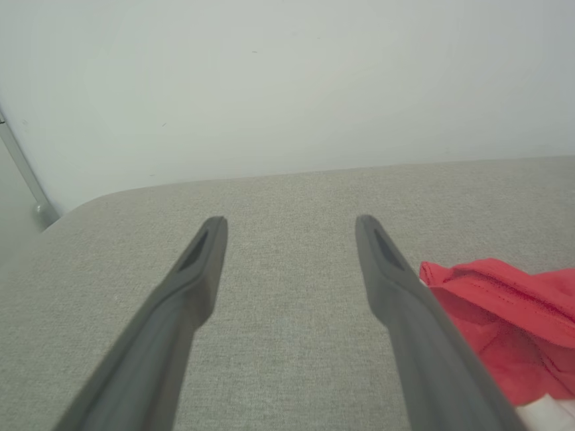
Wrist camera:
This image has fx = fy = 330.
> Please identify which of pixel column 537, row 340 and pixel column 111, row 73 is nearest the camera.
pixel column 537, row 340
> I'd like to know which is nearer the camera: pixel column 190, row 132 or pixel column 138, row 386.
pixel column 138, row 386
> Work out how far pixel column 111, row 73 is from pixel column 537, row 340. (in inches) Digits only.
30.2
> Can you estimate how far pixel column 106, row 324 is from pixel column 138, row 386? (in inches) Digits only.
10.0
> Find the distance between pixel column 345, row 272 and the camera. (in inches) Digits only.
11.3
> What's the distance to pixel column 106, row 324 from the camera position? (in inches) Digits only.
10.9
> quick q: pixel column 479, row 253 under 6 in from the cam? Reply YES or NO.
NO
